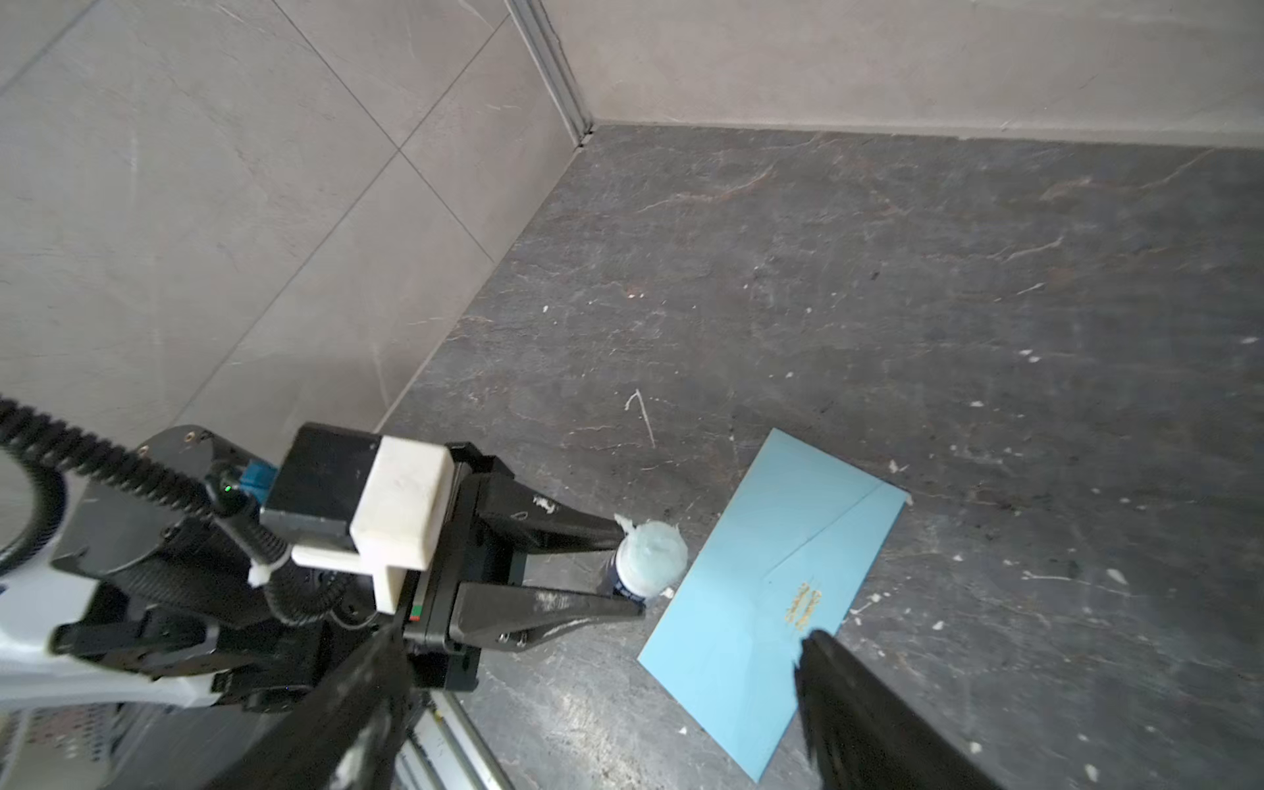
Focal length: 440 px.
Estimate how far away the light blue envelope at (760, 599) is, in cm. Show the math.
Physical size ≈ 21.9 cm
Edges: (697, 721), (835, 458)
Size in pixels = sqrt((835 - 697)^2 + (721 - 458)^2) = 297 px
Distance = focal length * physical size / size in pixels = 440 * 21.9 / 297 = 32.4 cm
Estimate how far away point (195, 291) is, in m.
0.525
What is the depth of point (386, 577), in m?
0.152
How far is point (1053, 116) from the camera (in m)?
0.416
